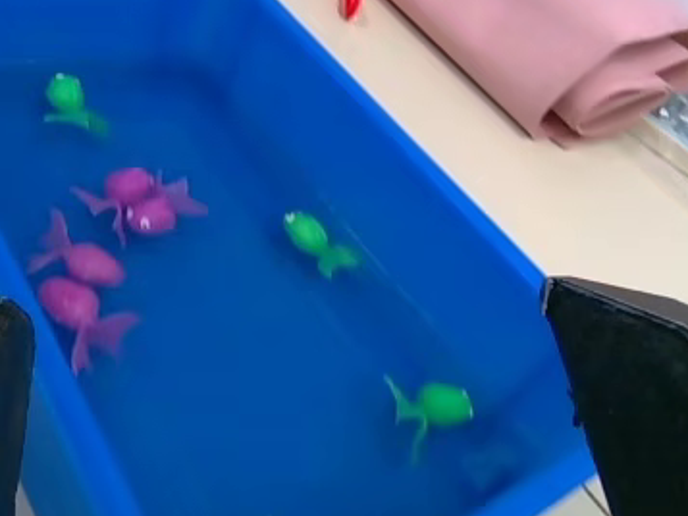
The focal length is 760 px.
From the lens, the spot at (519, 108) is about 59.1cm away.
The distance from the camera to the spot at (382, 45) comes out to 59.7cm.
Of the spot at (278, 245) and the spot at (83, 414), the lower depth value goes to the spot at (83, 414).
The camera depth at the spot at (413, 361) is 34.2cm.
